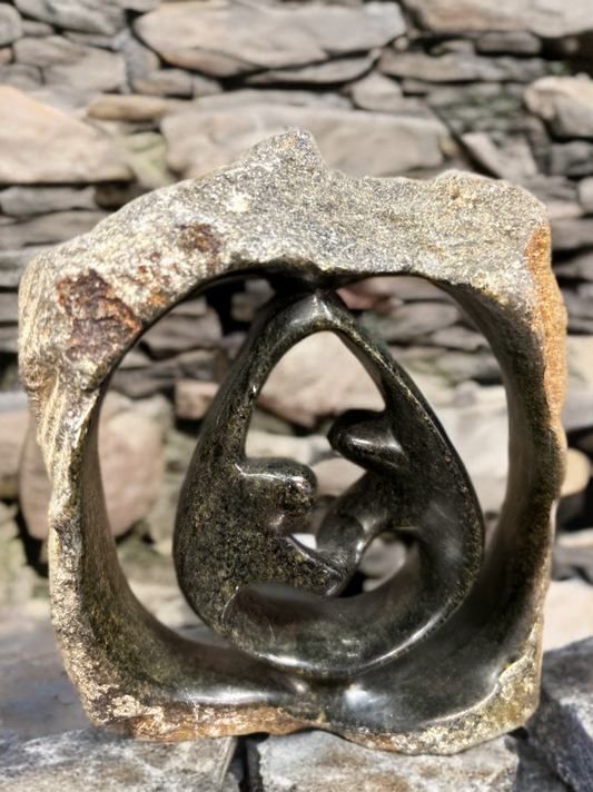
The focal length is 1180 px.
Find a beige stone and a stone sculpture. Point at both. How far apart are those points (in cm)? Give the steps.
Beige stone: pixel (327, 128), depth ≈ 84.9 cm
Stone sculpture: pixel (251, 510), depth ≈ 63.1 cm
Gap across the image ≈ 25.8 cm
Depth gap = 84.9 - 63.1 = 21.8 cm
Total distance = √(gap across the image² + depth gap²) = √(25.8² + 21.8²) = 33.8 cm
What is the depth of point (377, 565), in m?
0.898
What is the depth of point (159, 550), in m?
0.889
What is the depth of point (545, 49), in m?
0.872
